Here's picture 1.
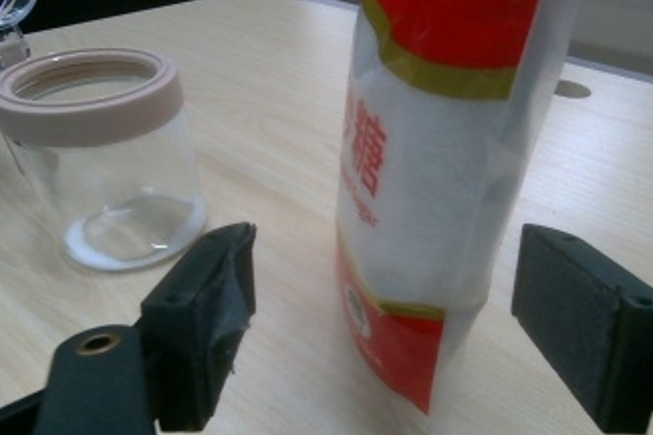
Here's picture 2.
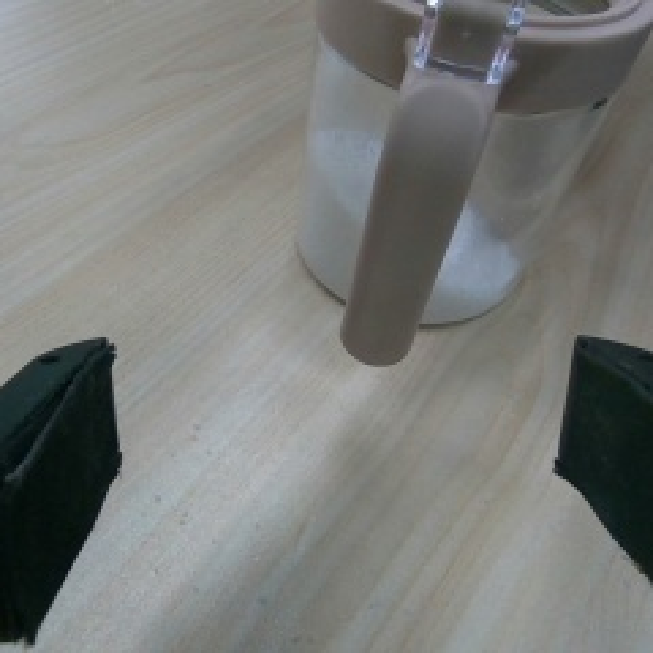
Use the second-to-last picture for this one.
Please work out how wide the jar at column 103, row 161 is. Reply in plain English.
73 mm wide.
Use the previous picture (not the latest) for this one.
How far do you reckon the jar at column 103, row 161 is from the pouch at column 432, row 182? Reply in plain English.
Looks like 152 mm.
